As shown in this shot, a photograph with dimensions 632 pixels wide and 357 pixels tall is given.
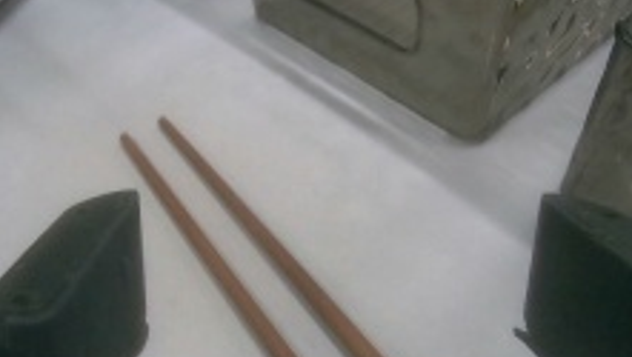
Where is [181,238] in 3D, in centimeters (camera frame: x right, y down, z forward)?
(-5.3, 2.4, 24.3)

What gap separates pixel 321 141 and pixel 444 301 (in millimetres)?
91

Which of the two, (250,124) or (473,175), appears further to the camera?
(250,124)

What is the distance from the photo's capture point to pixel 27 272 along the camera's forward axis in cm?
7.2

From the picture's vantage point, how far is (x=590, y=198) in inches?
9.12

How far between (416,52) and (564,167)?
0.250 feet

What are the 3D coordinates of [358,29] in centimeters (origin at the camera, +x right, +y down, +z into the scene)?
(1.8, -6.5, 27.6)

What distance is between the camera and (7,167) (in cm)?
27.3

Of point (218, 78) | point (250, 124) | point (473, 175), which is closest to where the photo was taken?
point (473, 175)

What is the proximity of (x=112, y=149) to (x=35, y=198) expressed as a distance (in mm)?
40

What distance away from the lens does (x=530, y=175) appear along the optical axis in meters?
0.26

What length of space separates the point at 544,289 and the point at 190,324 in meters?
0.15

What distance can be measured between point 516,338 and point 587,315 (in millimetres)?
130

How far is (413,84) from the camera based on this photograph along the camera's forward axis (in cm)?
27.1

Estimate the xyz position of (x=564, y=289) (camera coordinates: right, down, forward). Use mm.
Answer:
(36, 16, 93)

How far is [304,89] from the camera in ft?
0.98

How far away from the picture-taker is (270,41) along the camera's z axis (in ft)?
1.07

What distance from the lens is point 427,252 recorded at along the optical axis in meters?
0.23

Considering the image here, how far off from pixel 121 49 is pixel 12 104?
0.204 feet

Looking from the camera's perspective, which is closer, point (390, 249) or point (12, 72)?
point (390, 249)

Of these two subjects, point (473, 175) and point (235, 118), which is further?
point (235, 118)

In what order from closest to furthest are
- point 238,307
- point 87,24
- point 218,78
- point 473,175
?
point 238,307 < point 473,175 < point 218,78 < point 87,24

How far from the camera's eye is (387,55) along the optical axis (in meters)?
0.27
